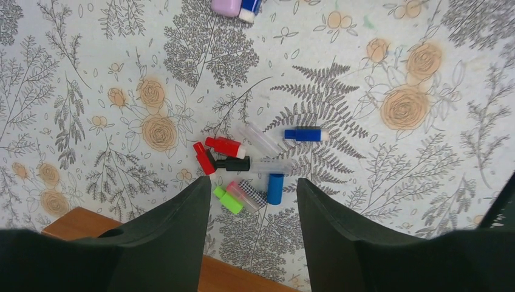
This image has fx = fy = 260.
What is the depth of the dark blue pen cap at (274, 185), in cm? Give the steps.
True size ≈ 3.2 cm
Edge pixels: (273, 204), (276, 173)
Size in the image = √((276 − 273)² + (204 − 173)²) = 31 px
Distance from the camera = focal length × true size ÷ size in the image = 260 × 3.2 ÷ 31 = 26.8 cm
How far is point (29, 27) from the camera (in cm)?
25.5
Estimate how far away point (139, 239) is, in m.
0.064
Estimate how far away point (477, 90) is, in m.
0.217
